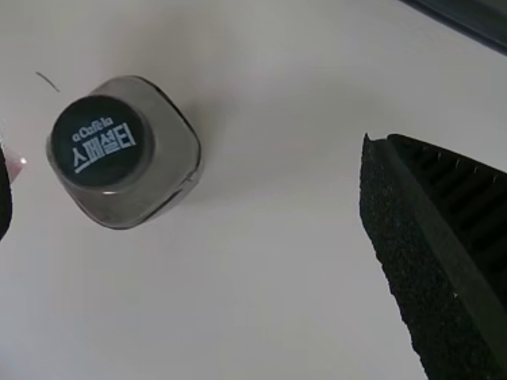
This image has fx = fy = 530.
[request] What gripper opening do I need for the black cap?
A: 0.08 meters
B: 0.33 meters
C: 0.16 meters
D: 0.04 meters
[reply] D
